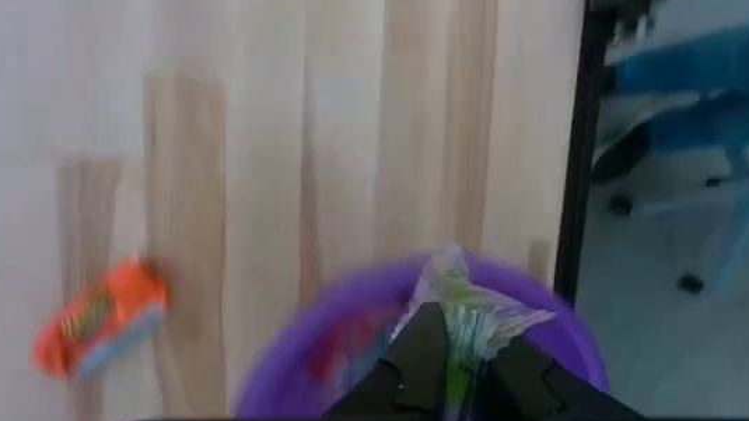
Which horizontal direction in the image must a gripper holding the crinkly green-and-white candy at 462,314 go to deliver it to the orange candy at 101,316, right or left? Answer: left
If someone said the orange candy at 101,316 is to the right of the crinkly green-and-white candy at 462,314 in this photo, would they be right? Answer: no
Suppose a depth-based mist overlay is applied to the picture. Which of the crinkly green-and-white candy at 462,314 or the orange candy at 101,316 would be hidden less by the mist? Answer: the crinkly green-and-white candy
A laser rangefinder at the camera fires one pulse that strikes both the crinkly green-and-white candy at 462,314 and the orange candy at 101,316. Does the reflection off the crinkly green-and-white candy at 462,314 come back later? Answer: no
